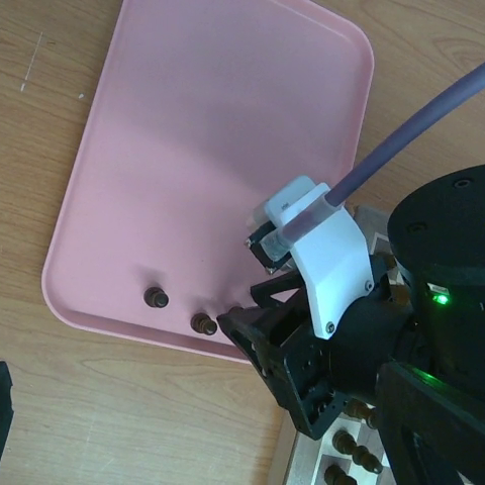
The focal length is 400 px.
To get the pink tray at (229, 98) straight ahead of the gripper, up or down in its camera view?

up

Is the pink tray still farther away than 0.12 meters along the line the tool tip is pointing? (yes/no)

yes

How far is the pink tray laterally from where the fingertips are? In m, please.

0.029 meters to the right

